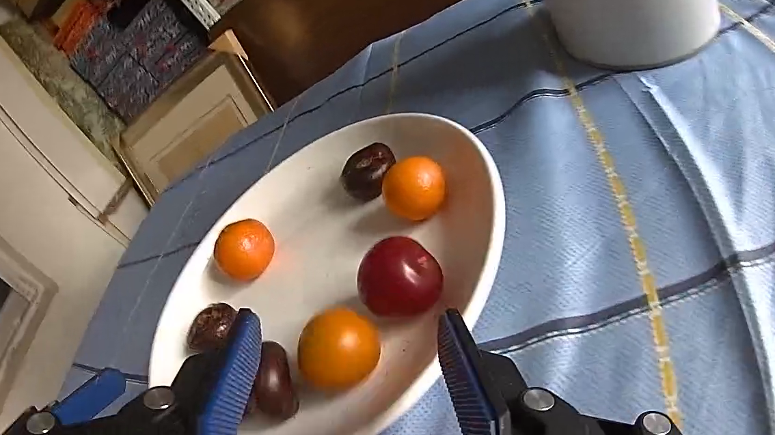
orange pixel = (x=339, y=347)
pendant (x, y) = no pendant visible
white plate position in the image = (x=306, y=224)
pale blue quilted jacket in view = 0
